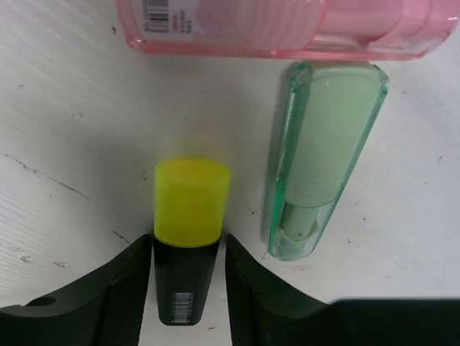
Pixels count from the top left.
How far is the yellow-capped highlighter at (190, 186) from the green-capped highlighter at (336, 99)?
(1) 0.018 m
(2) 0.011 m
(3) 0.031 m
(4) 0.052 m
(4)
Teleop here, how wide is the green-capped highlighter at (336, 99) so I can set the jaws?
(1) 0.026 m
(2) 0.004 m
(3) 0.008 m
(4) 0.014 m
(1)
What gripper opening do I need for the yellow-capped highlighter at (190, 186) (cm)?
2.6 cm
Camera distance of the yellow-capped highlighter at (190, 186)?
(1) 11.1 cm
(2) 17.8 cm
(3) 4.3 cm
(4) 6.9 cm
(1)
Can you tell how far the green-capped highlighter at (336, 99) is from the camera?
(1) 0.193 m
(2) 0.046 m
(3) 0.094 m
(3)
